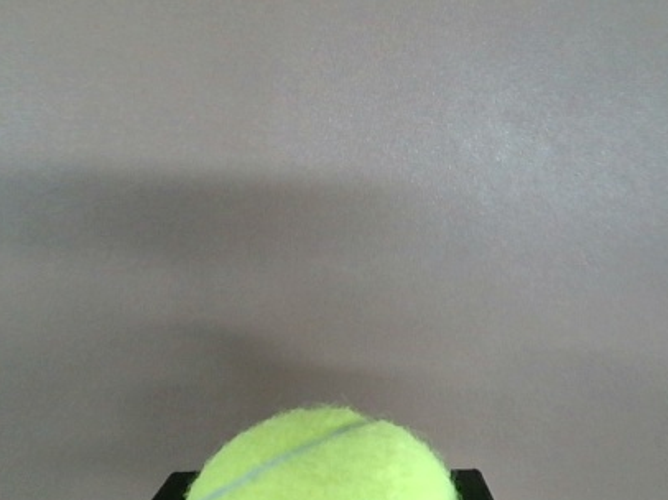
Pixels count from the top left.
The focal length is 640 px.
**Question:** Point x=556, y=384 — depth? No need to be exact.
**Answer:** The depth is 249 millimetres.

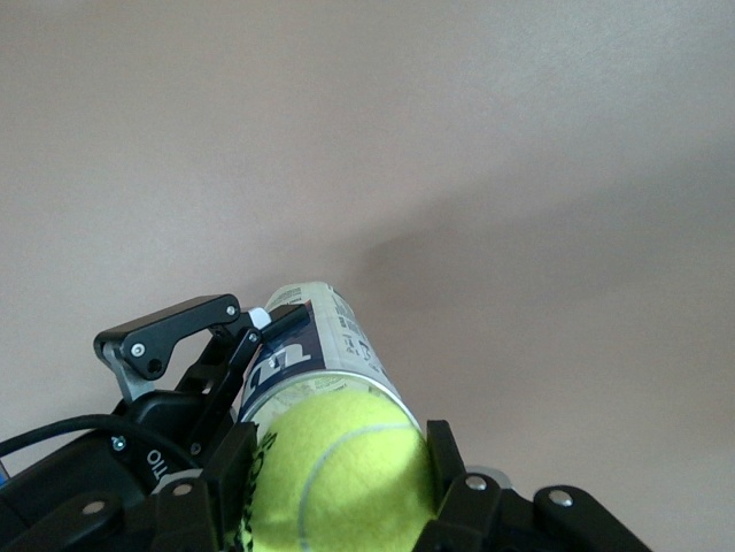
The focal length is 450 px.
**Question:** Point x=395, y=298 — depth? No need to be exact.
**Answer:** The depth is 424 millimetres.

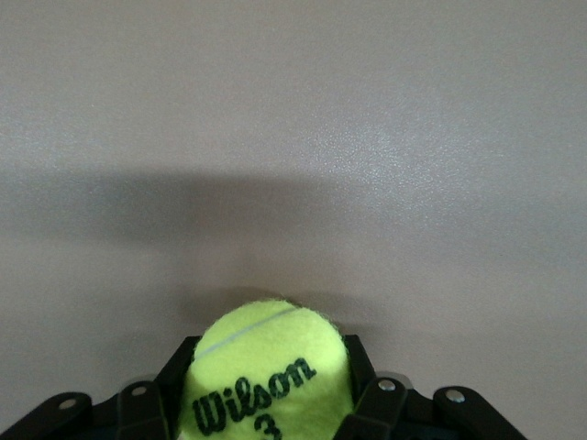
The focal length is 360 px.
**Question:** Point x=394, y=240 — depth? No need to be exact.
**Answer:** The depth is 159 millimetres.

